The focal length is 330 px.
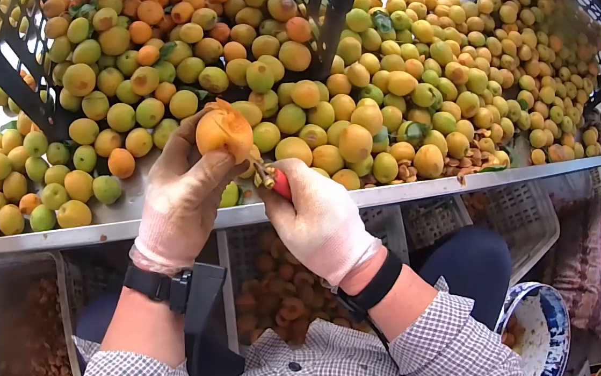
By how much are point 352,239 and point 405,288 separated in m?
0.073

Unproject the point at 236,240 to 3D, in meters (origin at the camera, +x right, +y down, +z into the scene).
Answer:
(-0.157, 0.130, 0.802)

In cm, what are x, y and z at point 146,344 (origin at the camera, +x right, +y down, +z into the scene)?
(-14.5, 15.3, 26.9)

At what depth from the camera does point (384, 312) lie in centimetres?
30.1

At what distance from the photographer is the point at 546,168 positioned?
57.6 centimetres

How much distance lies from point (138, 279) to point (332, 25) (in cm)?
41.1

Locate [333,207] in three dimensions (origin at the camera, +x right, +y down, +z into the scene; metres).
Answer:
(0.030, 0.017, 0.298)

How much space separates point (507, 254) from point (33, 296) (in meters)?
1.028

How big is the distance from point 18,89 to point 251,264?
648 mm

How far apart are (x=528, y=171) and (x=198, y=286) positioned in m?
0.617

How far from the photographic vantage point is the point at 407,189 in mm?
470

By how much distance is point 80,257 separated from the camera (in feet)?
1.943

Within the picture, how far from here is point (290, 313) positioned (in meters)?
0.725

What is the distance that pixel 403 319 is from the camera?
294 millimetres

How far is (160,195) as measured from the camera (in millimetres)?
279

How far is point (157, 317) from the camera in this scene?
0.910ft

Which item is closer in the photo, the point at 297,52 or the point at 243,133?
the point at 243,133

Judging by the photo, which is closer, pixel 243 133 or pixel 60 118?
pixel 243 133

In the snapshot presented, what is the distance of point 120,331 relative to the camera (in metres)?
0.270

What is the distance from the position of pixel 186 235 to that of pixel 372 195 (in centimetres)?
26.5
